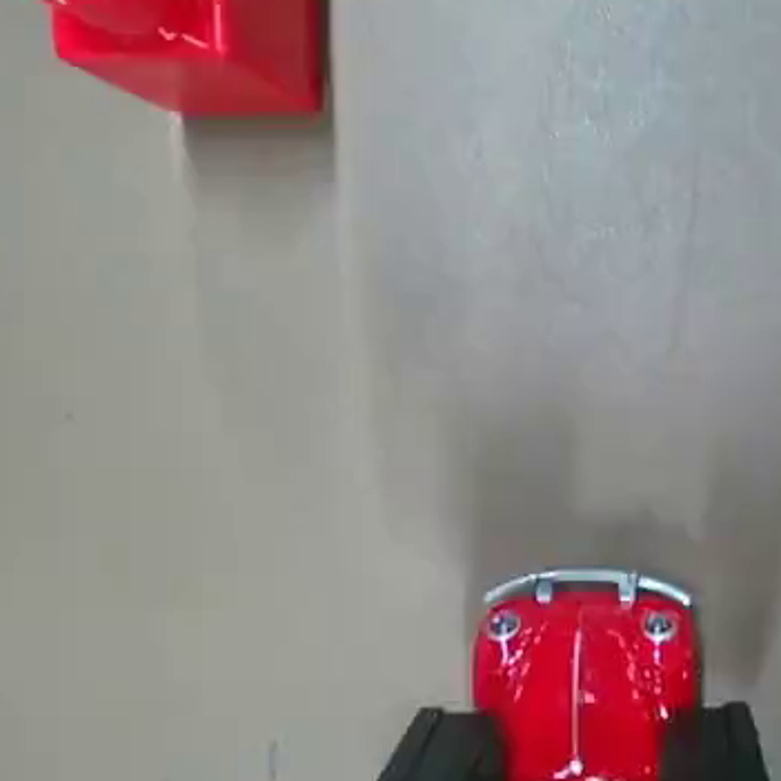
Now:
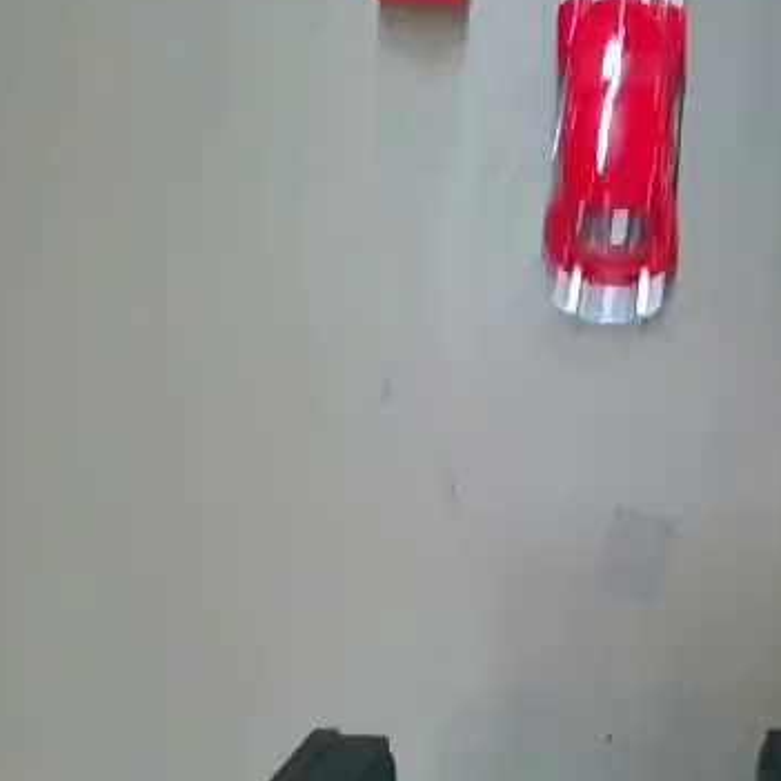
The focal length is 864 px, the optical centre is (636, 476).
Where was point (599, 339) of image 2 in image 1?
hidden
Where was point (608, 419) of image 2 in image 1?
out of view
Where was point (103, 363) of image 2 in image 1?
out of view
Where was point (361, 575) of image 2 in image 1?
out of view
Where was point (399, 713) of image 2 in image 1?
out of view
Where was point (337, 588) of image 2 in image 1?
out of view
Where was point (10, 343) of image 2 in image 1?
out of view
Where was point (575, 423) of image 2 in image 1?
out of view
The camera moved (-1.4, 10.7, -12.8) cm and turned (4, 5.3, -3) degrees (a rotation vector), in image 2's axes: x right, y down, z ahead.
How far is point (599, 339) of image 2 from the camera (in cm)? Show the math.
Match in image 1: hidden, so can't triangulate
Depth ≈ 31.1 cm
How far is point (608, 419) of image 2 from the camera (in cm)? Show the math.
Match in image 1: out of view, so can't triangulate
Depth ≈ 31.3 cm
